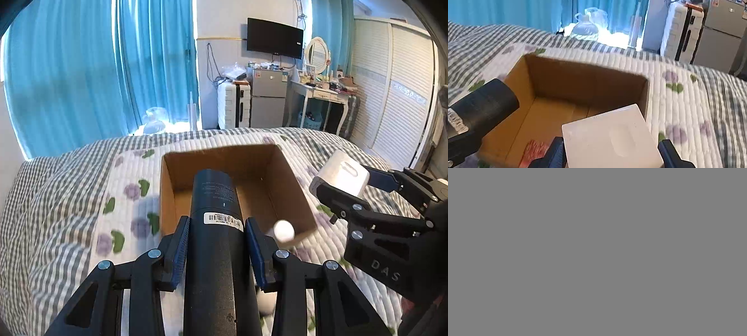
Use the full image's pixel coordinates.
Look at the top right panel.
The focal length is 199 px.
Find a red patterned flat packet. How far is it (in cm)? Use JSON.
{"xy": [531, 149], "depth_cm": 31.1}
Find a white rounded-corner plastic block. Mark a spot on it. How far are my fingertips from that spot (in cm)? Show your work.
Where the fingertips would meet: at (614, 145), depth ≈ 12.9 cm
White rounded-corner plastic block: at (612, 147), depth ≈ 10.3 cm
Forward = object depth − fingertip depth = 10.3 − 12.9 = -2.6 cm
Right of the fingertips ≈ -0.2 cm
Down from the fingertips ≈ -0.6 cm
Distance = √(forward² + right² + down²) = √((-2.6)² + (-0.2)² + (-0.6)²) = 2.7 cm
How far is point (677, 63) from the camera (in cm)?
54.6
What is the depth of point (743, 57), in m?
1.77
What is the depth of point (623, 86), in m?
0.33
